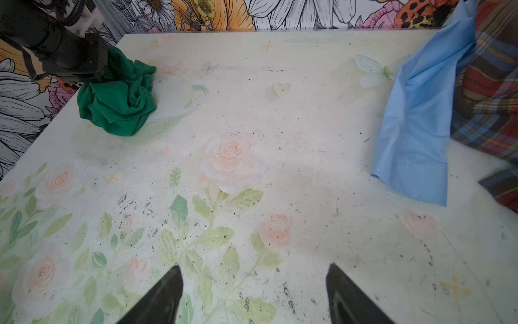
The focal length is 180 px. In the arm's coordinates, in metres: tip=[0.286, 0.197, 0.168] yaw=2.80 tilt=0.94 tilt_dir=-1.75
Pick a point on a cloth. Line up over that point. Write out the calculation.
Cloth: at (116, 103)
Where the gripper would land: (279, 267)
Offset right in the picture ≈ -0.298 m
Offset up in the picture ≈ 0.276 m
Picture right, in the arm's axes = (cos(yaw), sin(yaw)) = (cos(2.80), sin(2.80)) = (-0.942, 0.335)
Picture up, in the arm's axes = (-sin(yaw), cos(yaw)) = (-0.335, -0.942)
Move = offset right × picture right + offset up × picture up = -0.298 × (-0.942, 0.335) + 0.276 × (-0.335, -0.942) = (0.188, -0.360) m
Goal = tip + move = (0.286, 0.197) + (0.188, -0.360) = (0.474, -0.163) m
Length of the move = √(0.188² + (-0.360)²) = 0.406 m
Lined up to begin with (within 0.02 m)? 0.406 ≥ 0.02, so no
